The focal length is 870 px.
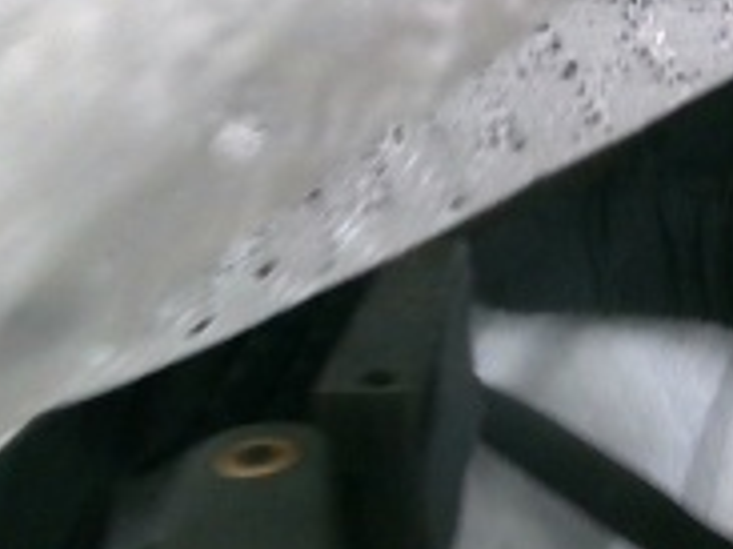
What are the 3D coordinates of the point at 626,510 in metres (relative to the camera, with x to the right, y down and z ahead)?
(0.036, 0.033, 0.116)

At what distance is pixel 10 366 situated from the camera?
4.78 inches

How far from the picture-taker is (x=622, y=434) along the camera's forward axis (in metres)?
0.124

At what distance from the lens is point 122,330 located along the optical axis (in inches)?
5.03

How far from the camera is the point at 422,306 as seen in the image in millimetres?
87

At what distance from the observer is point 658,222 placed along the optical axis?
0.484 ft

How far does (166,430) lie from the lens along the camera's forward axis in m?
0.126

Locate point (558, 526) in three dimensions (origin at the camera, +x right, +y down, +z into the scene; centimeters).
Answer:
(2.7, 3.5, 11.7)

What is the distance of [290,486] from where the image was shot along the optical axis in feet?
0.222

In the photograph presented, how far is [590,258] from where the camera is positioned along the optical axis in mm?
144

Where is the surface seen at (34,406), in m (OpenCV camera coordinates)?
(-0.041, 0.017, 0.122)

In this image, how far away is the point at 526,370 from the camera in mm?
133
